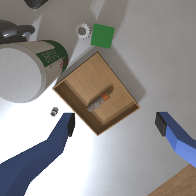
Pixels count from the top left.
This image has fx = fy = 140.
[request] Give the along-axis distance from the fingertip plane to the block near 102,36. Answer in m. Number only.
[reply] 0.138
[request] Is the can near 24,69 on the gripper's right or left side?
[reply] left
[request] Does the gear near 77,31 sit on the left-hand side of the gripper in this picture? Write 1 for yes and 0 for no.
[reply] 1
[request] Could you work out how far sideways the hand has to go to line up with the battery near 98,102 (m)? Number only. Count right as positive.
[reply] -0.020
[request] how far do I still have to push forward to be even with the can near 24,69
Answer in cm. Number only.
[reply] 4.6
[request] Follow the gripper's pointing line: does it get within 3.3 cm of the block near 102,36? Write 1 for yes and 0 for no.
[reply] 0
